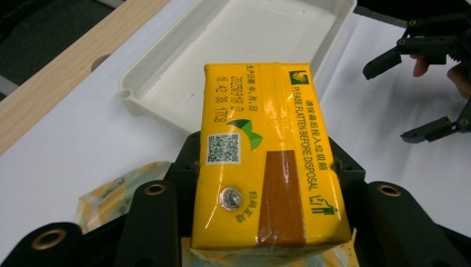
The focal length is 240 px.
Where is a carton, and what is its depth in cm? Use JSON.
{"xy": [267, 161], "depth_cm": 7.4}
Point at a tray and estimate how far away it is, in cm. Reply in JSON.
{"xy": [167, 100], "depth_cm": 31.8}
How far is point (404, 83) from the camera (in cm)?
33.2
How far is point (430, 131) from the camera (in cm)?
22.3
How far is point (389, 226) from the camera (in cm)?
5.5
